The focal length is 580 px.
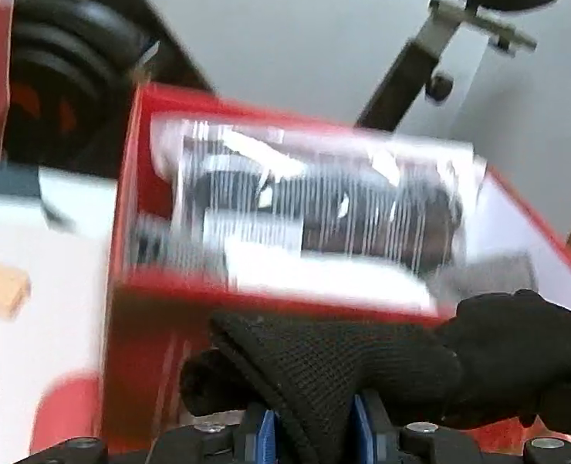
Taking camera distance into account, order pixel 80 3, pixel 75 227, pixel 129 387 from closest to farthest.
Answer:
pixel 129 387 → pixel 75 227 → pixel 80 3

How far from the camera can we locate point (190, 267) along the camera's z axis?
1.002ft

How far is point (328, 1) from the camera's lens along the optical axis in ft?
3.62

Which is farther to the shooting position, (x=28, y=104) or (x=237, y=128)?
(x=28, y=104)

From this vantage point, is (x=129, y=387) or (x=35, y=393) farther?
(x=35, y=393)

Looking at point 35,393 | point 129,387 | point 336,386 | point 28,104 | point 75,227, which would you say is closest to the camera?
point 336,386

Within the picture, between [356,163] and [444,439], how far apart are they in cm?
34.6

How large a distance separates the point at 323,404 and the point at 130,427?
0.17 metres

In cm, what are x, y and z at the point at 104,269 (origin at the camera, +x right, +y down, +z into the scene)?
(-13.4, 2.7, 41.3)

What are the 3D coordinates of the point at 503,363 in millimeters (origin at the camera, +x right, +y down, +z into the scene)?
(66, 40, 163)

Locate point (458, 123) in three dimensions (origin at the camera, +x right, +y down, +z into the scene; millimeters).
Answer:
(388, -247, 1248)

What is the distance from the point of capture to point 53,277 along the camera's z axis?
0.39 m

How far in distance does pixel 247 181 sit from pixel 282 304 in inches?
7.22

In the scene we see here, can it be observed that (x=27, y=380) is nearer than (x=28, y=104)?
Yes

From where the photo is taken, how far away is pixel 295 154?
0.42 metres

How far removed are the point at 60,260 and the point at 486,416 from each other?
337mm

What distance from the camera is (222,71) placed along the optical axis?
1152 mm

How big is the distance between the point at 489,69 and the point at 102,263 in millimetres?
1007

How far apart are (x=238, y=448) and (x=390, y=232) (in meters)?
0.33

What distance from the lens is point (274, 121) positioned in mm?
422

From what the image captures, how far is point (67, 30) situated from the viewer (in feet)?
2.65

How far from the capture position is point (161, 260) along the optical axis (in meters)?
0.30

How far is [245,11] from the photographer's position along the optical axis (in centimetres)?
109.5
